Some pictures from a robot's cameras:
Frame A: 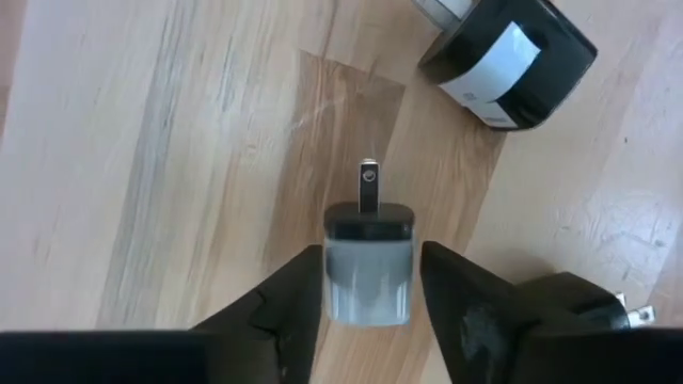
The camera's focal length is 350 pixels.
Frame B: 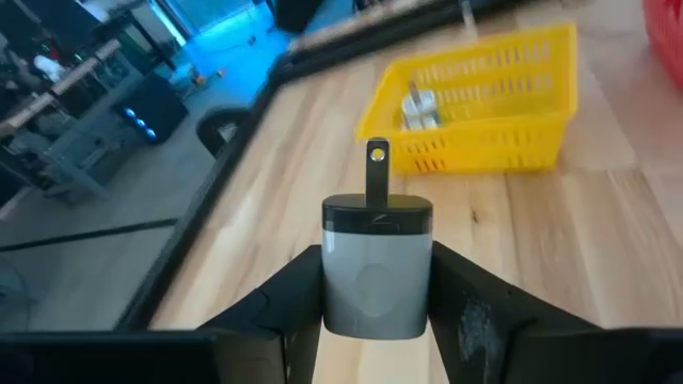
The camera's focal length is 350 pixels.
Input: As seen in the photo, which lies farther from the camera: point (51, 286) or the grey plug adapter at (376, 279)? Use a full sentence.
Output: Given point (51, 286) and the grey plug adapter at (376, 279), the farther one from the lens is point (51, 286).
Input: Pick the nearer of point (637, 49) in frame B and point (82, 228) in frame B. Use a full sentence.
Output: Of point (637, 49) in frame B and point (82, 228) in frame B, the lower depth value goes to point (637, 49) in frame B.
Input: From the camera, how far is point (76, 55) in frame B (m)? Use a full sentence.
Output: The camera is separated from point (76, 55) in frame B by 3.087 metres.
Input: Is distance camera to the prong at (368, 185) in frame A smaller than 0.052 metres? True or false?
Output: False
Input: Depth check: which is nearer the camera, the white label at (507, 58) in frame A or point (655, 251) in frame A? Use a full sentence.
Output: When the white label at (507, 58) in frame A and point (655, 251) in frame A are compared by distance to the camera, the closer is the white label at (507, 58) in frame A.
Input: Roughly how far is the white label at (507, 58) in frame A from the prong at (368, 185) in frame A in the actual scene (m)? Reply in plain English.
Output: Straight-line distance, the white label at (507, 58) in frame A to the prong at (368, 185) in frame A: 0.054 metres.
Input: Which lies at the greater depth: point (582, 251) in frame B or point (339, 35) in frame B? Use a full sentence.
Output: Comparing point (582, 251) in frame B with point (339, 35) in frame B, the object at greater depth is point (339, 35) in frame B.
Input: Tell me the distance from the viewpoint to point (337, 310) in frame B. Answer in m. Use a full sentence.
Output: The distance from the camera to point (337, 310) in frame B is 0.086 metres.
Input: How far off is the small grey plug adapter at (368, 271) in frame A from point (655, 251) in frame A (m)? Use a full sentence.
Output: Point (655, 251) in frame A and the small grey plug adapter at (368, 271) in frame A are 0.135 metres apart.
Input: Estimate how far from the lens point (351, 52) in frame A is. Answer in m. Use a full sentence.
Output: In camera coordinates, point (351, 52) in frame A has a depth of 0.126 metres.
